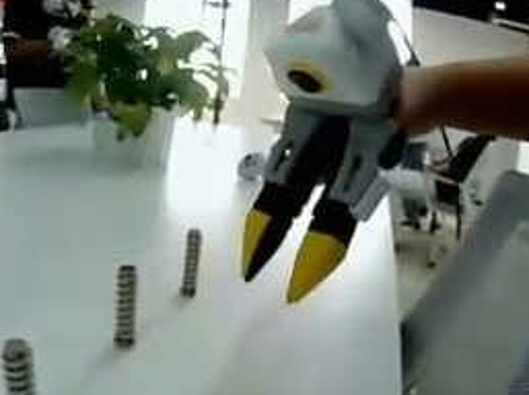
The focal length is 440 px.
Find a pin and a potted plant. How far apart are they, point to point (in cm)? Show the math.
Pin: pixel (17, 358), depth: about 18.1 cm
Potted plant: pixel (140, 77), depth: about 82.3 cm
Gap in the image plane: about 36.9 cm
Depth gap = 82.3 - 18.1 = 64.2 cm
Straight-line distance = sqrt(gap in the image plane^2 + depth gap^2) = sqrt(36.9^2 + 64.2^2) = 74.0 cm
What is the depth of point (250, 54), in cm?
485.1
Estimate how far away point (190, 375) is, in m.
0.275
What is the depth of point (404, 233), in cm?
332.2
